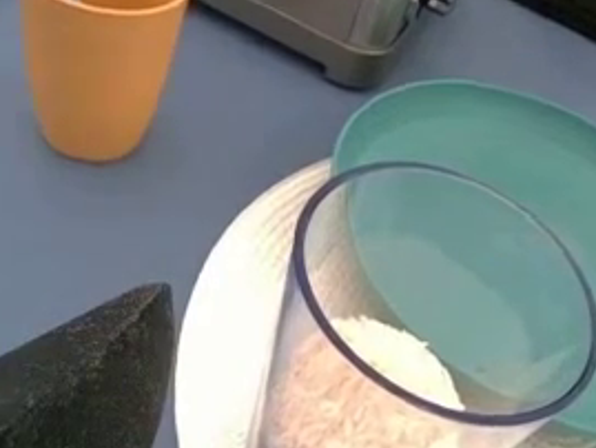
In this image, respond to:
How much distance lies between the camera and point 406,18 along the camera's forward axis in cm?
48.9

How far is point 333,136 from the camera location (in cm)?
46.0

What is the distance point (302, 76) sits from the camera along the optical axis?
495 mm

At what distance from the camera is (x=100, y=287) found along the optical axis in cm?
34.2

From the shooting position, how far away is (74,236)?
14.10 inches

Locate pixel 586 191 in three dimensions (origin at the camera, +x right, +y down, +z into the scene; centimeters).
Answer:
(19.1, -2.1, 46.5)

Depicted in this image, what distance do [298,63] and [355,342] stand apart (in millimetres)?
308

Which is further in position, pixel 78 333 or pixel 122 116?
pixel 122 116

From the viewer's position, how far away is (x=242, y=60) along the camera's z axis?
1.606 ft

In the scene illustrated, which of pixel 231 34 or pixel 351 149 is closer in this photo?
pixel 351 149

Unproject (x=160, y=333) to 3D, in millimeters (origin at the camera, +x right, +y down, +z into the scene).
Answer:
(-19, 15, 104)

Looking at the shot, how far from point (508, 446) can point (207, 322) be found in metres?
0.182

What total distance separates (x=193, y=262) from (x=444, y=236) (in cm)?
16.5

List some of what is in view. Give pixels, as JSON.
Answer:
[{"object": "glass", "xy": [424, 358]}]

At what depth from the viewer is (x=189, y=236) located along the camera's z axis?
14.79 inches

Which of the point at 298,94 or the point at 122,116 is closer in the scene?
the point at 122,116

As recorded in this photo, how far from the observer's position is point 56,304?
1.082ft

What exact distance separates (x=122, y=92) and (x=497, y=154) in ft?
0.813
